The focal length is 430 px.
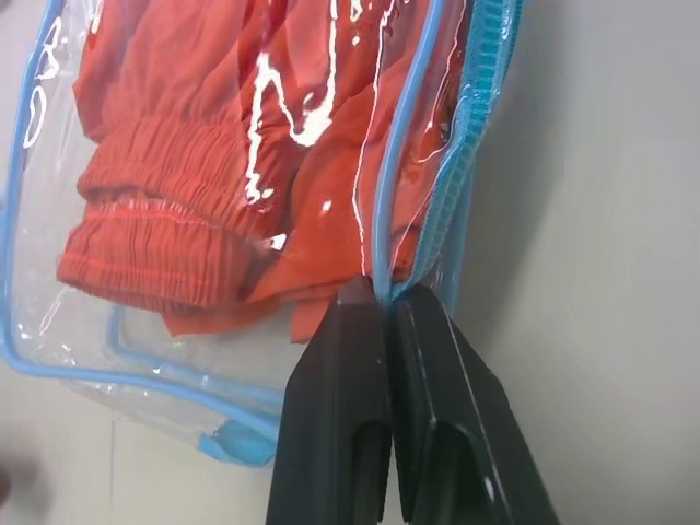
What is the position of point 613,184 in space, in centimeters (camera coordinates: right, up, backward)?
(6.4, 2.0, -10.5)

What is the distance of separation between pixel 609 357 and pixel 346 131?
0.278ft

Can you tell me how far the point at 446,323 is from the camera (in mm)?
76

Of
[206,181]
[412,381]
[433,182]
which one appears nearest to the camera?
[412,381]

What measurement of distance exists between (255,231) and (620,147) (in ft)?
0.325

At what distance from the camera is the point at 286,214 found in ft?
0.406

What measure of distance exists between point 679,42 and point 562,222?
0.048 metres

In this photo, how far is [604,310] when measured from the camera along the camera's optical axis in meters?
0.103

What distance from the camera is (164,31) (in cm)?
14.9

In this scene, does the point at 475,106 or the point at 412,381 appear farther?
the point at 475,106

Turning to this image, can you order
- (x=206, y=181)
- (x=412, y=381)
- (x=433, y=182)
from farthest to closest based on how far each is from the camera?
1. (x=206, y=181)
2. (x=433, y=182)
3. (x=412, y=381)

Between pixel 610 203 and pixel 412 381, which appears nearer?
pixel 412 381

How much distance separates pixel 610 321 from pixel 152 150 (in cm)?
14.6

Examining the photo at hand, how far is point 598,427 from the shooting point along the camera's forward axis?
0.100 metres

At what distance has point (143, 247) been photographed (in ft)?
0.465

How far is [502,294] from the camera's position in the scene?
0.382ft

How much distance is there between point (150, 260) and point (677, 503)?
0.497ft

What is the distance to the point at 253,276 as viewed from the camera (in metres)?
0.130

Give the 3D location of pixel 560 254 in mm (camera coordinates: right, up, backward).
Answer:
(54, 3, -110)

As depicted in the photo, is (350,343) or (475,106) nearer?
(350,343)

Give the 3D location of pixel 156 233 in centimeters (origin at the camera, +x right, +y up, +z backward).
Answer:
(-6.3, 1.0, -14.0)

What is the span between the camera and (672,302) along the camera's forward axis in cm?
9.4

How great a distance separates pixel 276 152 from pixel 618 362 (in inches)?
4.09
